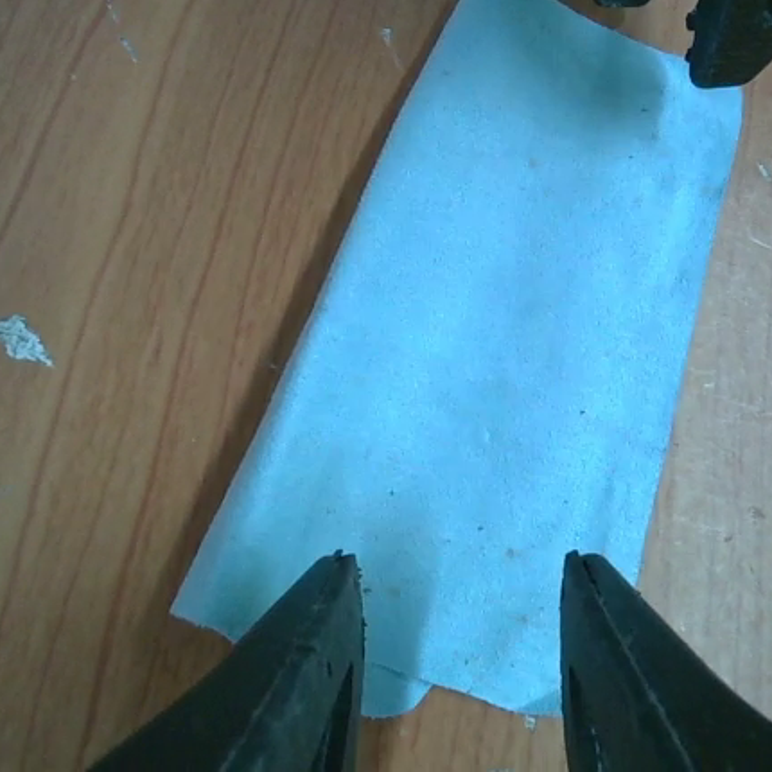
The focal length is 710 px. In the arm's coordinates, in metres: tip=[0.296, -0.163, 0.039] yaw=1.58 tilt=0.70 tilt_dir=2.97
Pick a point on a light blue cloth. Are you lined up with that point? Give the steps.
Light blue cloth: at (467, 422)
Spot straight below the gripper: (435, 583)
Offset right in the picture ~ 0.005 m
Offset up in the picture ~ 0.029 m
Picture right, in the arm's axes = (cos(yaw), sin(yaw)) = (cos(1.58), sin(1.58)) = (-0.009, 1.000)
Picture up, in the arm's axes = (-sin(yaw), cos(yaw)) = (-1.000, -0.009)
Move = offset right * picture right + offset up * picture up = 0.005 * (-0.009, 1.000) + 0.029 * (-1.000, -0.009) = (-0.029, 0.005) m
Target = tip + move = (0.296, -0.163) + (-0.029, 0.005) = (0.267, -0.158) m
Distance to move = sqrt((-0.029)**2 + 0.005**2) = 0.029 m
Lined up (within 0.02 m)? 0.029 >= 0.02, so no
